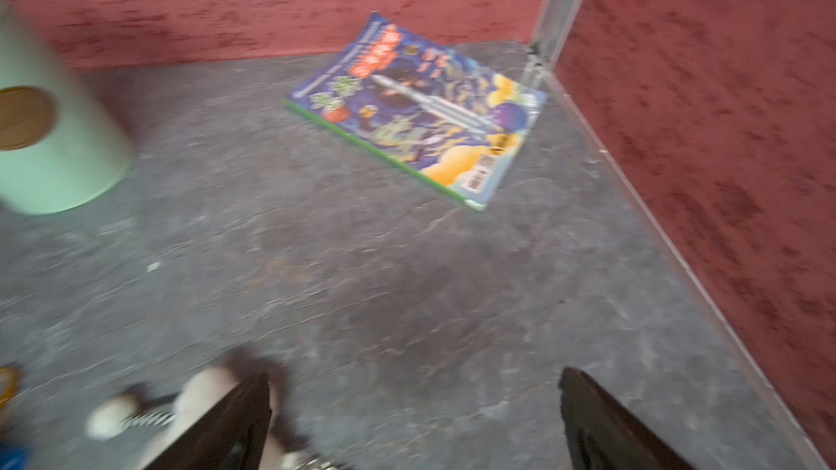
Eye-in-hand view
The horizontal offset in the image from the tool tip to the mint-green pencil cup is 0.29 m to the left.
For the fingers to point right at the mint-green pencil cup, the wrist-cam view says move up.
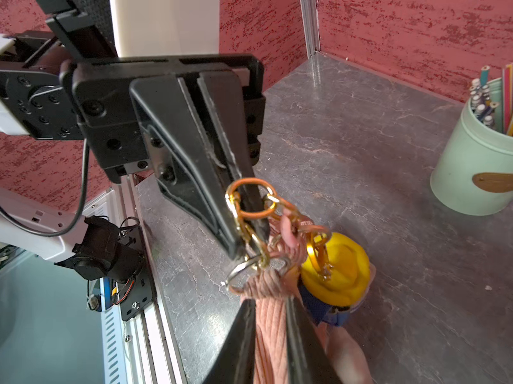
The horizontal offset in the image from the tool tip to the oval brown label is 0.30 m to the right.
